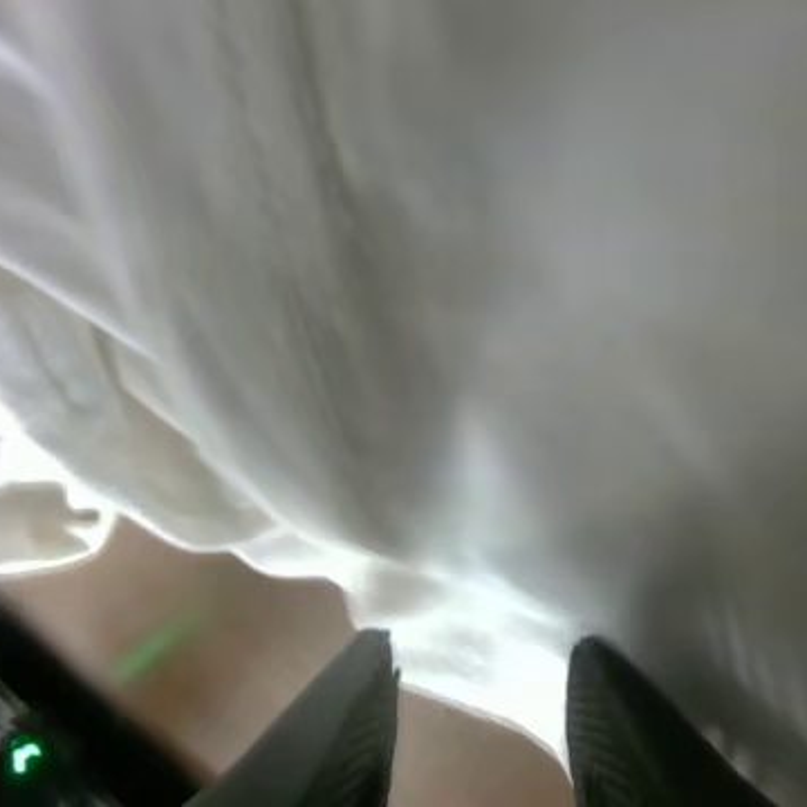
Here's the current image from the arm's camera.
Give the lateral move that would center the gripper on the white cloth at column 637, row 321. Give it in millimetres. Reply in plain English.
Compared with the fingertips, the white cloth at column 637, row 321 sits off to the side by 18 millimetres right.
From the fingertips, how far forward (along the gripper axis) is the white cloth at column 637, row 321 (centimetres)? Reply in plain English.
The approach depth from the fingertips to the white cloth at column 637, row 321 is about 0.6 centimetres.
